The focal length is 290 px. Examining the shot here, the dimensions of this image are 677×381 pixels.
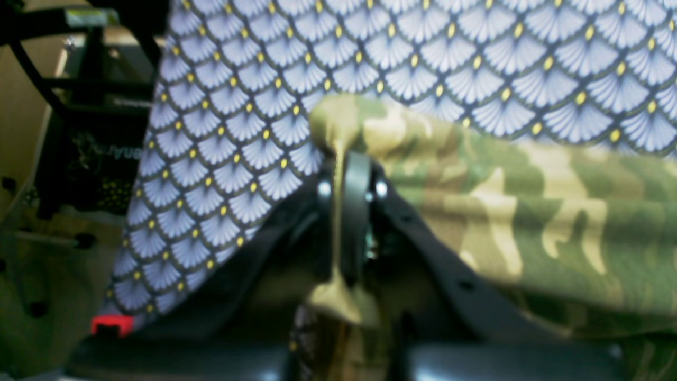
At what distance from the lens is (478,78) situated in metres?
0.178

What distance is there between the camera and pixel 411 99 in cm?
18.8

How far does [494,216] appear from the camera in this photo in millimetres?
148

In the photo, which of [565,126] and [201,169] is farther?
[201,169]

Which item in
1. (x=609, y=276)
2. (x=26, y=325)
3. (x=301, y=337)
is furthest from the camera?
(x=26, y=325)

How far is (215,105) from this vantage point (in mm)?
228

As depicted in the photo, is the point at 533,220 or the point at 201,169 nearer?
the point at 533,220

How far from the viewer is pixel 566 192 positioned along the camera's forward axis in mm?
145

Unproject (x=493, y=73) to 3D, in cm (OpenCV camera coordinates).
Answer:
(9.2, -7.4, 17.6)

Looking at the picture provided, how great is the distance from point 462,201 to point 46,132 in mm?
1208

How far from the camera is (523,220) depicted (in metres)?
0.146

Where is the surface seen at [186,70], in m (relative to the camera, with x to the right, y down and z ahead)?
(-0.133, -0.104, 0.242)

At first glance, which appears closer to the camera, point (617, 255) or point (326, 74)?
point (617, 255)

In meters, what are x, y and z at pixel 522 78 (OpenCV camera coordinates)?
(0.107, -0.069, 0.172)

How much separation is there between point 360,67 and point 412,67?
36 mm

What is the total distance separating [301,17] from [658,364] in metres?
0.298

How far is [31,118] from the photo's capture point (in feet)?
3.627

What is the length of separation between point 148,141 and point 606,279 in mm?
319

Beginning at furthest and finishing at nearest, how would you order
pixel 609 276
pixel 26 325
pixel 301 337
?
pixel 26 325, pixel 301 337, pixel 609 276

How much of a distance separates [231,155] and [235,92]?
0.052 meters

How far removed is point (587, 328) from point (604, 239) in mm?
45

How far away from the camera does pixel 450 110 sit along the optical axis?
7.07 inches

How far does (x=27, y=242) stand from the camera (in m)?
1.157
